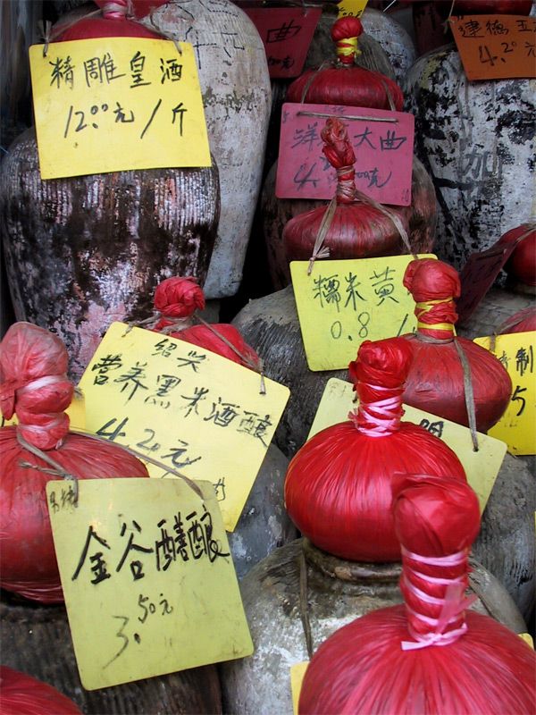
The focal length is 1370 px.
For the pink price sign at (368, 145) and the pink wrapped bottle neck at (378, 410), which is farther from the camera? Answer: The pink price sign is further.
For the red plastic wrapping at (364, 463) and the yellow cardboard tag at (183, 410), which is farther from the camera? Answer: The yellow cardboard tag is further.
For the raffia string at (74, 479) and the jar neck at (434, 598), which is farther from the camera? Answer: The raffia string is further.
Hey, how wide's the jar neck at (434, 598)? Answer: Something like 0.06 metres.
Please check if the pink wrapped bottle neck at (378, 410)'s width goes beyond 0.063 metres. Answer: Nope
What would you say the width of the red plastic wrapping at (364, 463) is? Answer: That'd be about 0.17 metres.
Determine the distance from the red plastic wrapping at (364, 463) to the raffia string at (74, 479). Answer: Looks like 0.31 metres.
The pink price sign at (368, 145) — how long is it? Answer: I'd put the pink price sign at (368, 145) at 0.23 metres.
